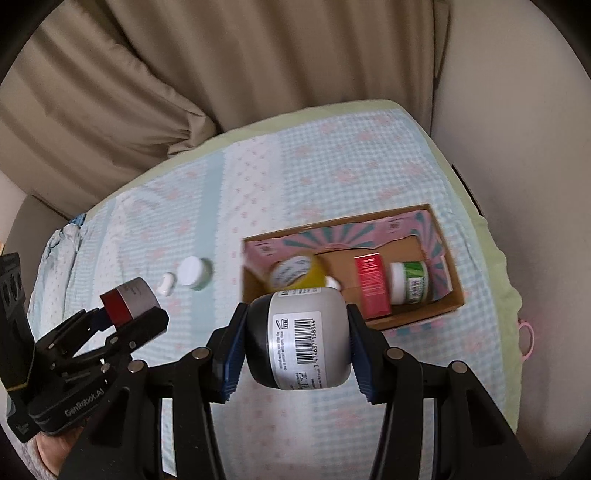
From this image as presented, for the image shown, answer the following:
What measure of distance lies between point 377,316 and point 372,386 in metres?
0.286

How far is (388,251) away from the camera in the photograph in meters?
0.394

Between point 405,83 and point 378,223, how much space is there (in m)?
0.660

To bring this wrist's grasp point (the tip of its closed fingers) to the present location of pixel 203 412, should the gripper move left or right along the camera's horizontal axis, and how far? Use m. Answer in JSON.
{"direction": "left", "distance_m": 0.027}

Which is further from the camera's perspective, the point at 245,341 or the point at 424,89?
the point at 424,89

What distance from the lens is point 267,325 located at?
93mm

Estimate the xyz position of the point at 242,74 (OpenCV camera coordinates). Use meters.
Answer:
(-0.179, -0.593, 0.567)

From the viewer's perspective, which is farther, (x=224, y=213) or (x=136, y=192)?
(x=136, y=192)

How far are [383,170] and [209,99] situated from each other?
622 millimetres

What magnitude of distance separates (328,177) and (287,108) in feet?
1.350

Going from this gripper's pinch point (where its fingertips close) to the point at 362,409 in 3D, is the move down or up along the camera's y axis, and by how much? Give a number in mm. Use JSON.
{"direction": "down", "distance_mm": 222}

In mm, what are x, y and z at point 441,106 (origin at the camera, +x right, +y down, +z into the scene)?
(518, -518, 553)

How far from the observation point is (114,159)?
0.708 m

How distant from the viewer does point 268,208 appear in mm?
508

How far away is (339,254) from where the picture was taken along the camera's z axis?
1.367 ft

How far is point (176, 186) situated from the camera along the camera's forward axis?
644 millimetres

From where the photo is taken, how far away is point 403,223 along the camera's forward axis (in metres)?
0.352

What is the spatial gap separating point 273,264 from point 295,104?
1.997 feet

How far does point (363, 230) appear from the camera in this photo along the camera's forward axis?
1.170 feet

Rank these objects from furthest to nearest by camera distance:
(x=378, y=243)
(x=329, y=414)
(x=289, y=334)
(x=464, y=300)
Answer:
(x=378, y=243)
(x=329, y=414)
(x=464, y=300)
(x=289, y=334)

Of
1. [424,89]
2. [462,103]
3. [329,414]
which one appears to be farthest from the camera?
[424,89]

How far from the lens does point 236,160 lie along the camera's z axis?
609 mm

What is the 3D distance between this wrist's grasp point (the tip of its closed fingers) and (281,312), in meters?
0.037

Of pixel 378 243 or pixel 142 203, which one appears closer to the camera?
pixel 378 243

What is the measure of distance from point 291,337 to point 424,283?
0.935 ft

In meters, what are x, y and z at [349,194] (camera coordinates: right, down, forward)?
(0.117, -0.124, 0.469)

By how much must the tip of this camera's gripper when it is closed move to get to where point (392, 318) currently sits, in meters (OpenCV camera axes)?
(0.137, 0.058, 0.161)
